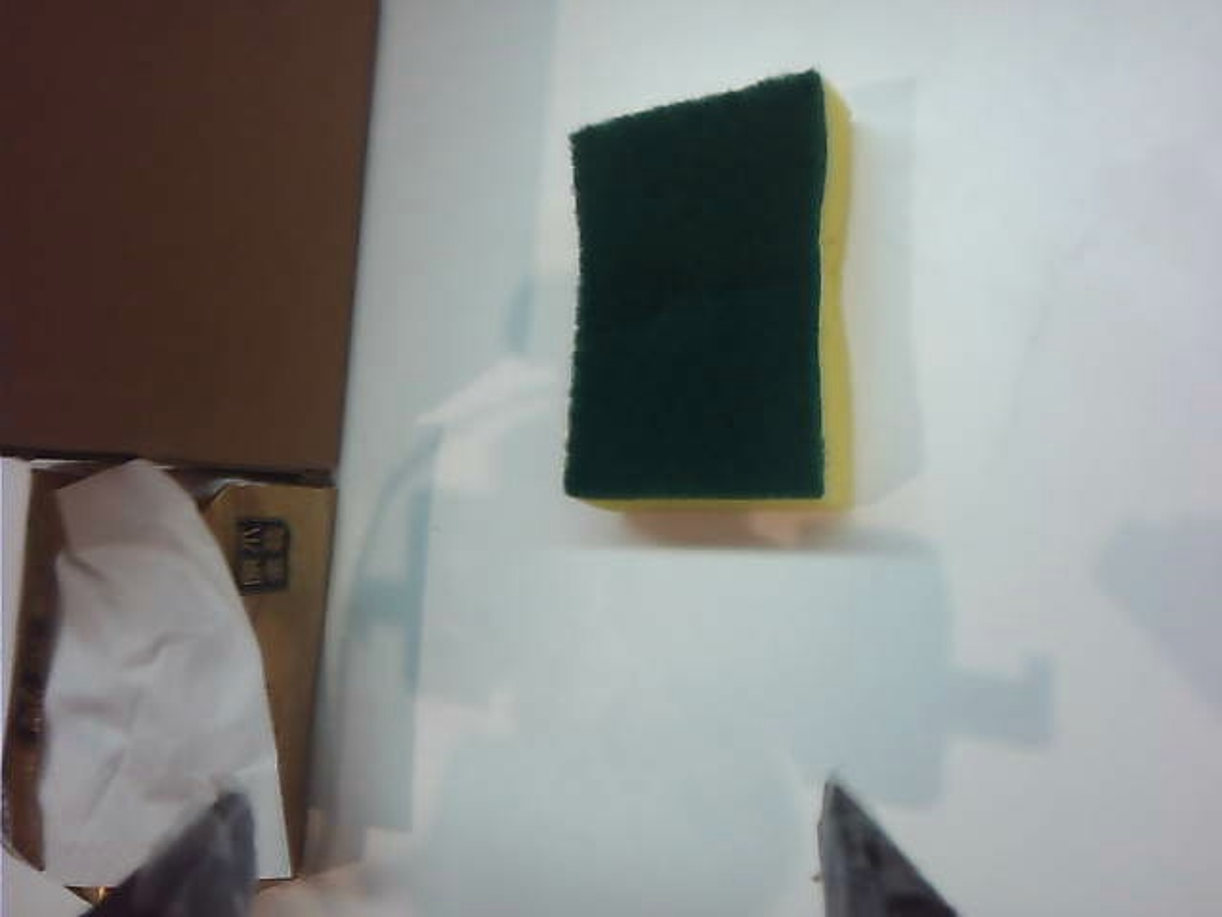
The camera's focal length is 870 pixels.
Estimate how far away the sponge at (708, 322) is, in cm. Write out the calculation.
Physical span ≈ 10.4 cm
Edges: (708, 96), (708, 507)
Span in the image = 507 - 96 = 411 px
Distance from the camera = focal length * physical span / span in the image = 870 * 10.4 / 411 = 22.0 cm
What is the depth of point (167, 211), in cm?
25.0
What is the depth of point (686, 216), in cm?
22.0
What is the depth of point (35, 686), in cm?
27.7
